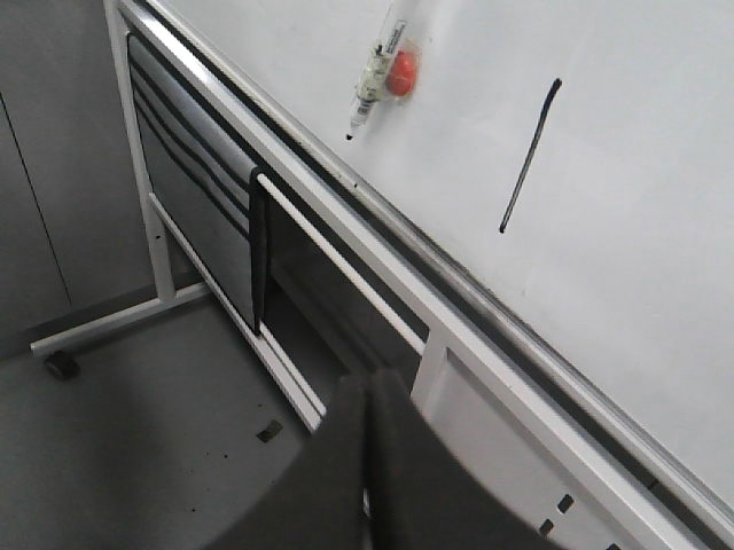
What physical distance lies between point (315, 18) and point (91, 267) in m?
0.960

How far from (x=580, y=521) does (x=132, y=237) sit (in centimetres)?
106.2

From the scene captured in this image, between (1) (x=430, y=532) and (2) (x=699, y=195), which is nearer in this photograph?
(1) (x=430, y=532)

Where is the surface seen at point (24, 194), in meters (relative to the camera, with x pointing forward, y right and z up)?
(0.996, -0.609, 0.121)

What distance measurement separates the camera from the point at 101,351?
134.0cm

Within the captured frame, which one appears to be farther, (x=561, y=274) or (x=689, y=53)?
(x=561, y=274)

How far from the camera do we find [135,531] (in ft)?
3.451

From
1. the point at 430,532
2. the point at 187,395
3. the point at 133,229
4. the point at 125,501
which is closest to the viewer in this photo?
the point at 430,532

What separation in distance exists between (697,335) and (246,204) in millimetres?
526

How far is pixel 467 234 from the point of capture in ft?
1.219

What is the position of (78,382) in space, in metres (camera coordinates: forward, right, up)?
(1.274, -0.659, -0.268)

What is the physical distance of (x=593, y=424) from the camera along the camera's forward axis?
0.344 meters

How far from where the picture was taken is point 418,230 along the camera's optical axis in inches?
16.38

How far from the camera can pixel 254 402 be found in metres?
1.281

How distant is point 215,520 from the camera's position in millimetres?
1086

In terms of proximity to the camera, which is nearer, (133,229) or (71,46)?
(71,46)

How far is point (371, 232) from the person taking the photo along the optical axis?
1.570 ft

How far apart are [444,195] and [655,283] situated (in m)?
0.147

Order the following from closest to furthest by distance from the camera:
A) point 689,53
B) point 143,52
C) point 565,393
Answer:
point 689,53, point 565,393, point 143,52

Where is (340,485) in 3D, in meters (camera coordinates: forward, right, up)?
(0.073, -0.004, -0.029)

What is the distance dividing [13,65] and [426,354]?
2.587ft

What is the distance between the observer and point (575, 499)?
38.7 cm

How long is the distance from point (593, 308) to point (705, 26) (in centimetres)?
14.7
